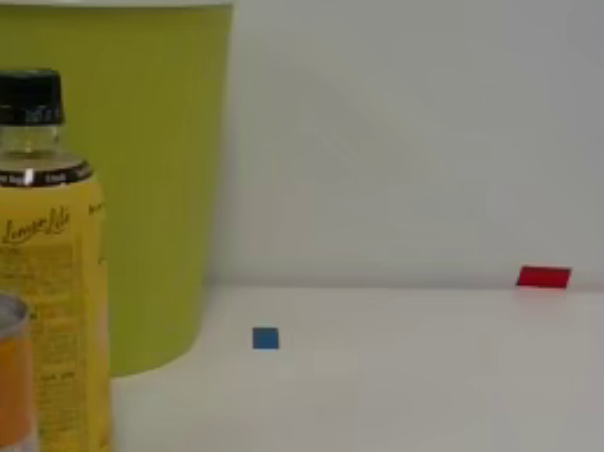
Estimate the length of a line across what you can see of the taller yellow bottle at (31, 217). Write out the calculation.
Real size ≈ 15.8 cm
Edges: (27, 70), (38, 426)
Apparent size = √((38 − 27)² + (426 − 70)²) = 356 px
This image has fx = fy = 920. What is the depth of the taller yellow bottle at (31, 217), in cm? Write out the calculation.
Depth = focal length × real size ÷ apparent size = 920 × 15.8 ÷ 356 = 40.8 cm
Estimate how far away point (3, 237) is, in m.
0.388
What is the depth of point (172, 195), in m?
0.555
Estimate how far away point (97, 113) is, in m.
0.502
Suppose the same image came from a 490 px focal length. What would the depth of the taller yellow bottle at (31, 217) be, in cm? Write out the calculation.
Depth = focal length × real size ÷ apparent size = 490 × 15.8 ÷ 356 = 21.7 cm
